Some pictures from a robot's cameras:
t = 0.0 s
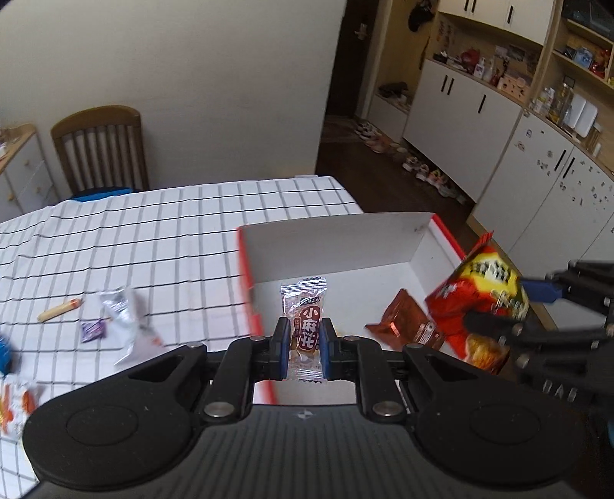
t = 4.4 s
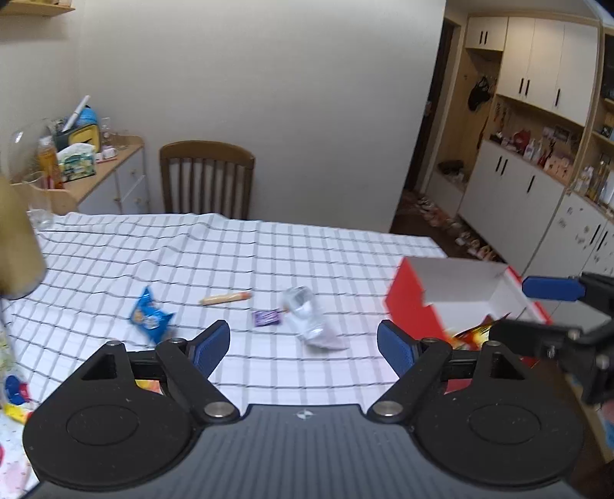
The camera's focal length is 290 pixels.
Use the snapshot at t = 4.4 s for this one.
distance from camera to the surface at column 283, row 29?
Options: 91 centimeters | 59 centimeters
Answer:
91 centimeters
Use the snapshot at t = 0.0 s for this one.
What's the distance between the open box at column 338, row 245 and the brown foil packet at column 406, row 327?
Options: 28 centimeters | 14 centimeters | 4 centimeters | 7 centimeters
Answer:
14 centimeters
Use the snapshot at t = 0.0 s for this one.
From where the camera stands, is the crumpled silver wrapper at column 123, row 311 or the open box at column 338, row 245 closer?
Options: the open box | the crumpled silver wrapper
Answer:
the crumpled silver wrapper
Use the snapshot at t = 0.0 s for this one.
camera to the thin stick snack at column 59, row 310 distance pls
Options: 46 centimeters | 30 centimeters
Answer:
30 centimeters
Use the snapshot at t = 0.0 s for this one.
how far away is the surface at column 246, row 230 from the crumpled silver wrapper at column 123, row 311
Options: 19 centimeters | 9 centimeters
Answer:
19 centimeters
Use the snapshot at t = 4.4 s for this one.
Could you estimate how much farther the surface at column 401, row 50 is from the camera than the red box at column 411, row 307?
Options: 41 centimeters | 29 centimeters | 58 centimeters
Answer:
58 centimeters
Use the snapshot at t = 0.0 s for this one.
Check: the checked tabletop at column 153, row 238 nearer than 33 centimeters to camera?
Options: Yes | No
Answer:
No
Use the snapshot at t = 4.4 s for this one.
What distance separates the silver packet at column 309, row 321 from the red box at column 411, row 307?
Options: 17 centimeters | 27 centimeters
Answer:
17 centimeters
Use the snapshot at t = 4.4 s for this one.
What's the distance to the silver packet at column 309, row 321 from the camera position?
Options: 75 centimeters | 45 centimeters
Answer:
45 centimeters
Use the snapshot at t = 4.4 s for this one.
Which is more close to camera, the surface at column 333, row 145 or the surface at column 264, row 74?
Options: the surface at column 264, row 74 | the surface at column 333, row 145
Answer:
the surface at column 264, row 74
